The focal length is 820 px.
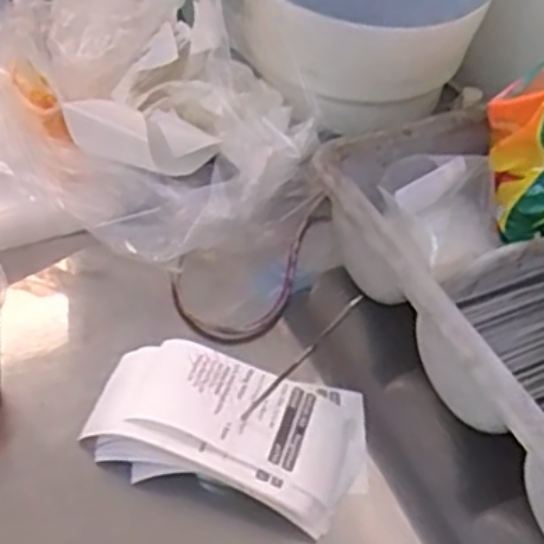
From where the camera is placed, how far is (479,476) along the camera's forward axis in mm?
614

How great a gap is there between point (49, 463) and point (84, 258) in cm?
21.2

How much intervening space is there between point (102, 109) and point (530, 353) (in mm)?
373

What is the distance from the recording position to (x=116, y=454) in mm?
523

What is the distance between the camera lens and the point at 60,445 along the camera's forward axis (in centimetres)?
53.9

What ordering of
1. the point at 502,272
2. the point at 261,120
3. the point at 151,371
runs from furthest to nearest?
the point at 261,120 → the point at 502,272 → the point at 151,371

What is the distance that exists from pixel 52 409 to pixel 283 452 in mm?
164

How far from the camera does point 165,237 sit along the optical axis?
2.008 feet

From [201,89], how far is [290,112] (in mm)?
85

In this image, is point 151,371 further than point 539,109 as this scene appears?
No

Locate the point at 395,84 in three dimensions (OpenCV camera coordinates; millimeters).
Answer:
(106, -164, 727)

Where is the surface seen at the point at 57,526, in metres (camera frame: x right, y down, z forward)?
(-0.138, 0.164, 0.512)

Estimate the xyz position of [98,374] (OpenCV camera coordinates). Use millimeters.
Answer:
(-127, 74, 583)

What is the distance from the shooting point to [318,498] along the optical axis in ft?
1.722

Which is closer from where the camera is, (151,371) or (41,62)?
(151,371)

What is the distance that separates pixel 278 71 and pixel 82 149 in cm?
20.7

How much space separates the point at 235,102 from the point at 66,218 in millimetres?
171

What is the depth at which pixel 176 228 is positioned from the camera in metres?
0.609

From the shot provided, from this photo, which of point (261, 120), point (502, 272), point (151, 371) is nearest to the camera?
point (151, 371)

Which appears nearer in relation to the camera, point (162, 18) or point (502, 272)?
point (502, 272)

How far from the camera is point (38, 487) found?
52.3 cm

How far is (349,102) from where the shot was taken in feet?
2.411

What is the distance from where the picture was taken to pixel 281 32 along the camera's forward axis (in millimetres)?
724
